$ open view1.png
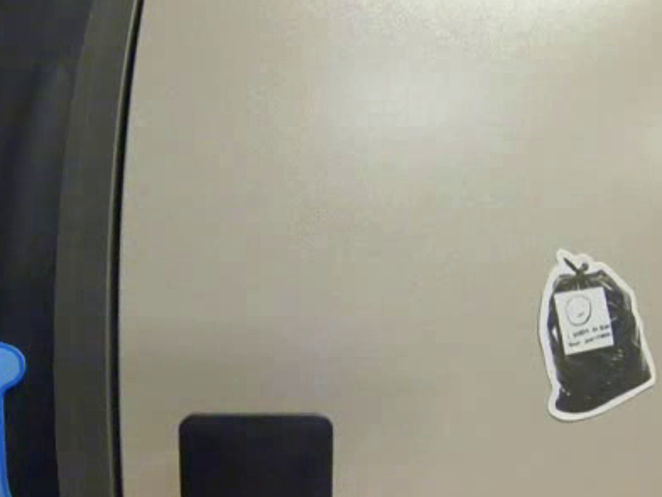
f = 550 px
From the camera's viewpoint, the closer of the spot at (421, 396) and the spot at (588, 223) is the spot at (421, 396).
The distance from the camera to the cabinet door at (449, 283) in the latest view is 150 millimeters.
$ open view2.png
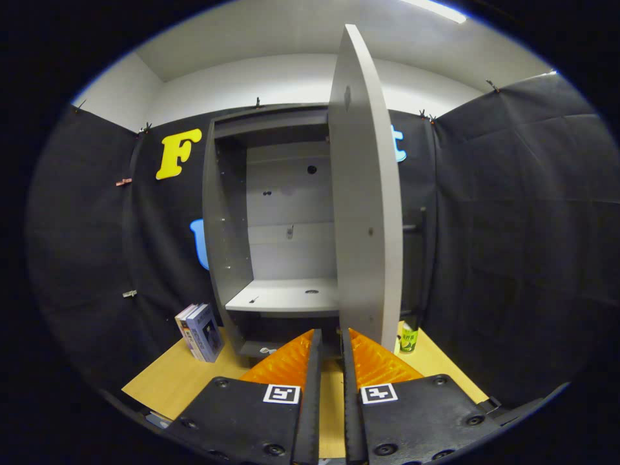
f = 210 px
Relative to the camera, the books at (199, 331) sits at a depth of 602 millimeters.
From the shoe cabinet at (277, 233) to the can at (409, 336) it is 677 millimeters.
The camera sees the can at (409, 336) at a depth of 624 millimeters.
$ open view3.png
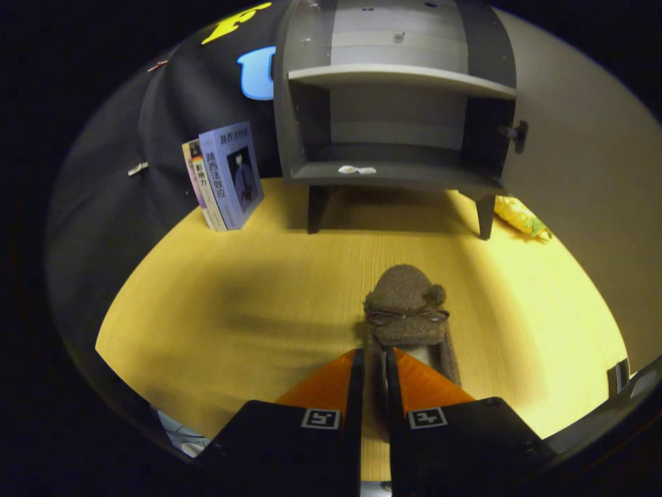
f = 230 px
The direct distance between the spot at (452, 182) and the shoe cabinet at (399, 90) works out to 379 millimeters.
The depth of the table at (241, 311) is 283 millimeters.
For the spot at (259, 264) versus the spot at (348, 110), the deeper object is the spot at (348, 110).
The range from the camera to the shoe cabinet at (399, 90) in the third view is 417 millimeters.
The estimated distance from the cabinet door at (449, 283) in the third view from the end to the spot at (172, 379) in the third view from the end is 80 millimeters.
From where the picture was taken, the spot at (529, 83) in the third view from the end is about 177 millimeters away.
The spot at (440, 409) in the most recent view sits 55 millimeters from the camera.
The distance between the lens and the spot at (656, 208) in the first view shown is 169 millimeters.
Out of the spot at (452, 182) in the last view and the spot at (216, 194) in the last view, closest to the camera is the spot at (452, 182) in the last view.
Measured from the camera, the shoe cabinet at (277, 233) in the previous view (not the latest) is 818 millimeters away.
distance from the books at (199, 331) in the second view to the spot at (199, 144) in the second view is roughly 1036 millimeters
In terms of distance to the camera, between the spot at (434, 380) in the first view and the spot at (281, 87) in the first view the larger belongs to the spot at (281, 87) in the first view.
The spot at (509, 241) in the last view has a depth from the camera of 338 millimeters.
